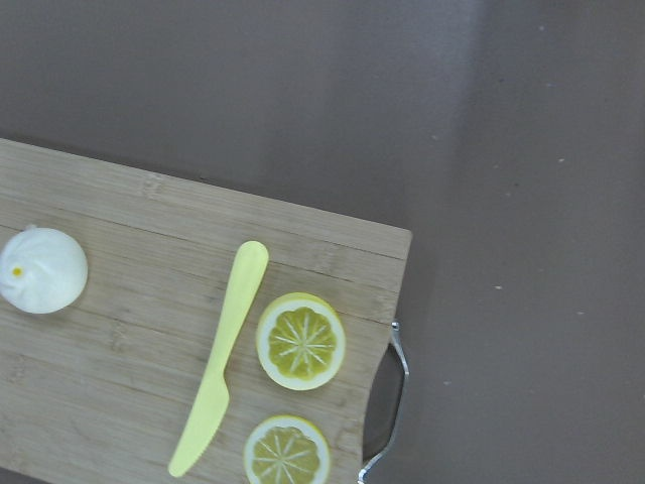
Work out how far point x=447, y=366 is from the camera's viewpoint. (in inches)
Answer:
12.7 in
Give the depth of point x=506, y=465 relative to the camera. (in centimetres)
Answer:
31.6 cm
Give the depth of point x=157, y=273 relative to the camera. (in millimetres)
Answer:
333 mm
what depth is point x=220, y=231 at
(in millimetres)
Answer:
328 mm
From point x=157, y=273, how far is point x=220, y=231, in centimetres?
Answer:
5.5 cm
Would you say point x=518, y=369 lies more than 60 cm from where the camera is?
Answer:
No
